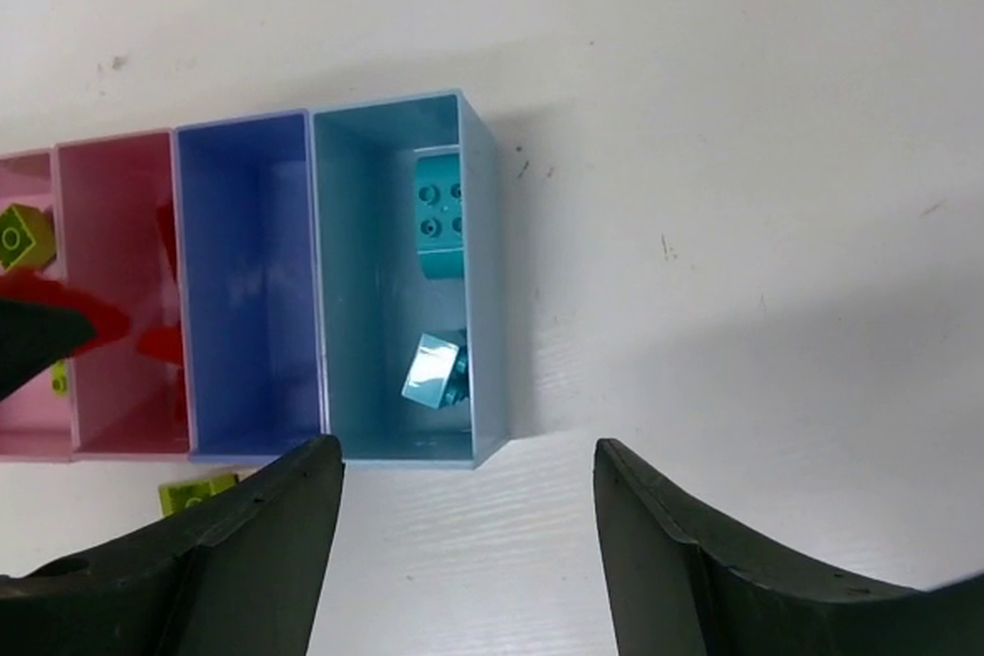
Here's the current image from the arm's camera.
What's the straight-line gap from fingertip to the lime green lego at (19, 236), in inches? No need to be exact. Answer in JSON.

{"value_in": 16}

